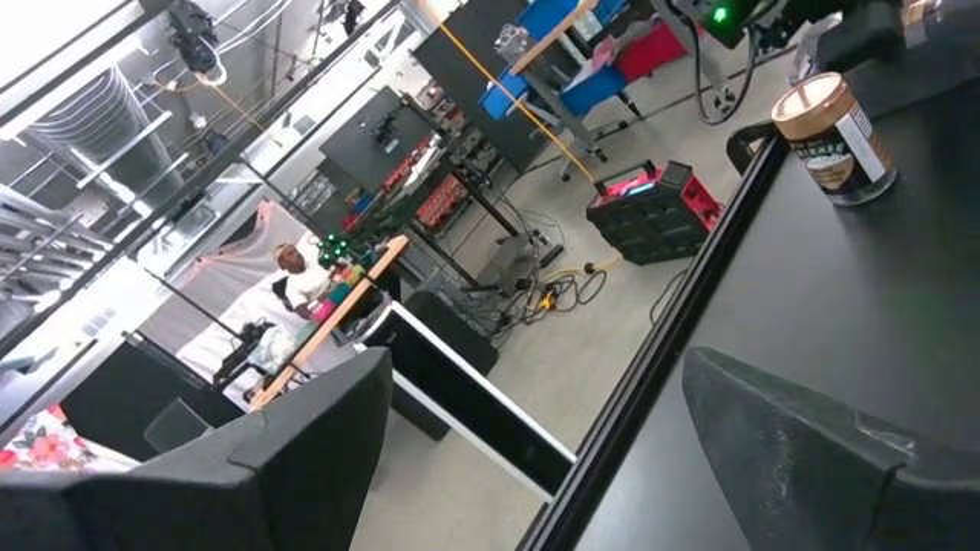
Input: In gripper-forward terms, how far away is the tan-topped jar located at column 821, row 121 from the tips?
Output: 339mm
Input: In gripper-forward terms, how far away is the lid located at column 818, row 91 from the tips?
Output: 354mm
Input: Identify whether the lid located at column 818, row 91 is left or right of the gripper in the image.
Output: right
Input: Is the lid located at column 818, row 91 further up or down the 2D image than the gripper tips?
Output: up
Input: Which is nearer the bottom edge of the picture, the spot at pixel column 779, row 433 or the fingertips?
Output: the spot at pixel column 779, row 433
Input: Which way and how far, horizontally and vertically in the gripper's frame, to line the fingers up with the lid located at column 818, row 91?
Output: right 265mm; up 64mm
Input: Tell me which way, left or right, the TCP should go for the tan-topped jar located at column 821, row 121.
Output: right
